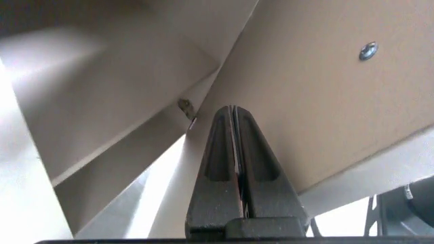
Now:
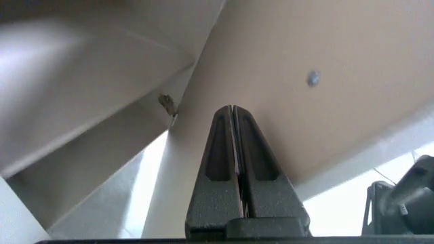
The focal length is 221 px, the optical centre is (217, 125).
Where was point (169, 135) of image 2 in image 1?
[186, 139]
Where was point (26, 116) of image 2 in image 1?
[64, 126]
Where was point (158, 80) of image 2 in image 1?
[186, 85]
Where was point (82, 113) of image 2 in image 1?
[117, 121]
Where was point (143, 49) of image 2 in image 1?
[168, 53]
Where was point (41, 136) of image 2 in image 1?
[80, 146]
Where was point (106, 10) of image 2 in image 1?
[129, 14]
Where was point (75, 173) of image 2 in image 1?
[97, 179]
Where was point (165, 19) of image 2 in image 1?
[190, 24]
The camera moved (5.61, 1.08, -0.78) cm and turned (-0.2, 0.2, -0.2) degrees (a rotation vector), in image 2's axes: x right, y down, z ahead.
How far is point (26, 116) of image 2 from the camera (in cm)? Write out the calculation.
In image 1: (64, 126)
Lens distortion: small
Corrected for the turn = (64, 126) rotated by (0.2, -0.2, 0.2) degrees = (63, 125)
Parallax in x = 63 − 26 = 37 px
Pixels from centre = 63 − 217 = -154 px
Depth = (focal length × move right − pixels from centre × move ahead) / parallax = (221 × 5.61 − (-154) × (-0.78)) / 37 = (1239.81 − 120.12) / 37 = 1119.69 / 37 = 30.3 cm
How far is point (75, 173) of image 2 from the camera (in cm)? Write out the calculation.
In image 1: (97, 179)
Lens distortion: small
Corrected for the turn = (97, 179) rotated by (0.2, -0.2, 0.2) degrees = (96, 178)
Parallax in x = 96 − 75 = 21 px
Pixels from centre = 96 − 217 = -121 px
Depth = (focal length × move right − pixels from centre × move ahead) / parallax = (221 × 5.61 − (-121) × (-0.78)) / 21 = (1239.81 − 94.38) / 21 = 1145.43 / 21 = 54.5 cm
